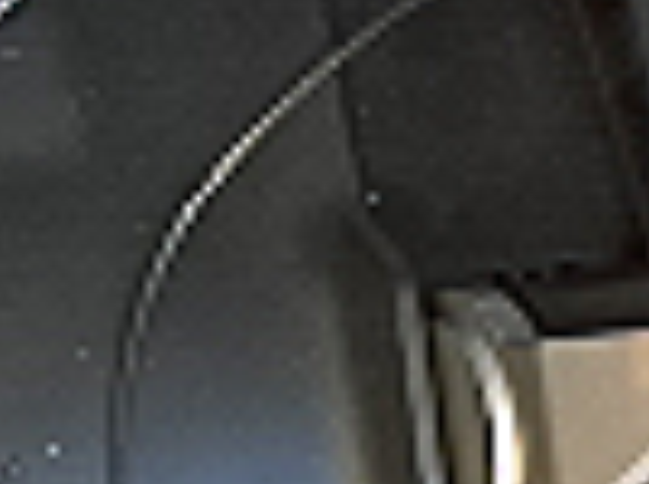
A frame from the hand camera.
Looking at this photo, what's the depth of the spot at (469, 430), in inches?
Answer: 14.3in.
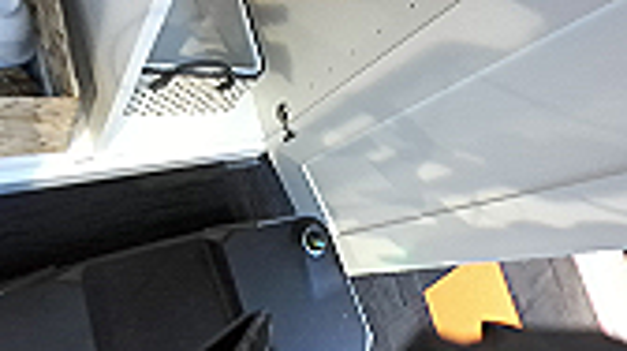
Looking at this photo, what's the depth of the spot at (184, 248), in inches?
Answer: 22.0in.
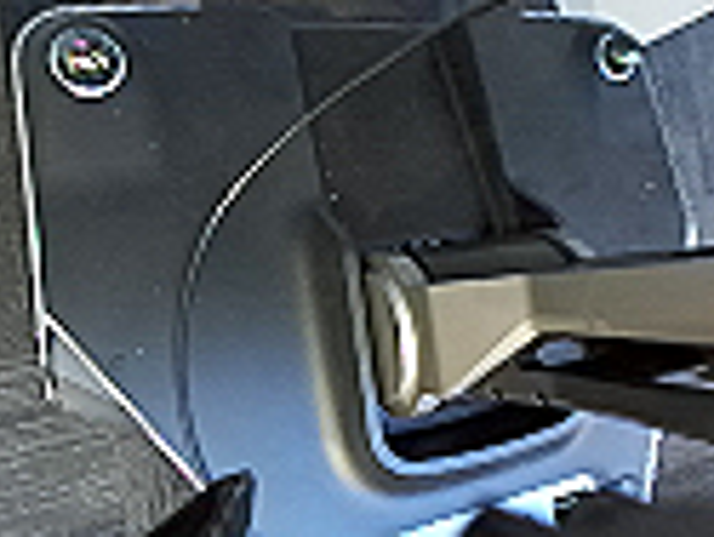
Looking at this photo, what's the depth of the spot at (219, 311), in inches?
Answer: 15.4in.
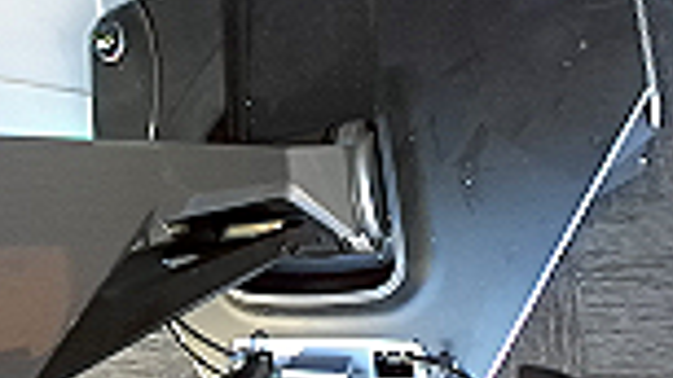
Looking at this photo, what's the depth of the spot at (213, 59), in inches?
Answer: 19.1in.
